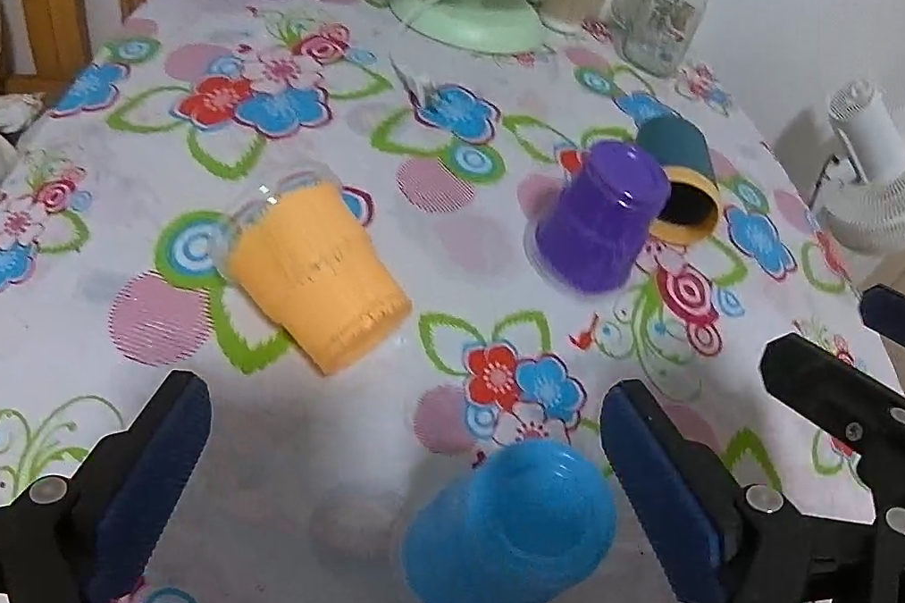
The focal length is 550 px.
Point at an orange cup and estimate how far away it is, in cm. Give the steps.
Location: (303, 259)
Endpoints: (269, 317), (362, 228)
Span in the image = √((362 − 269)² + (317 − 228)²) = 129 px
True span ≈ 6.0 cm
Depth = focal length × true span ÷ span in the image = 550 × 6.0 ÷ 129 = 25.6 cm
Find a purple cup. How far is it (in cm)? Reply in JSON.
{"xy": [590, 235], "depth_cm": 30.0}
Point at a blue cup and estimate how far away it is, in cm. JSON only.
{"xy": [526, 525], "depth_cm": 14.9}
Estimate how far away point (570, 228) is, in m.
0.309
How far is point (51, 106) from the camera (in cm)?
62.2
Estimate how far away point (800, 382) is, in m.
0.114
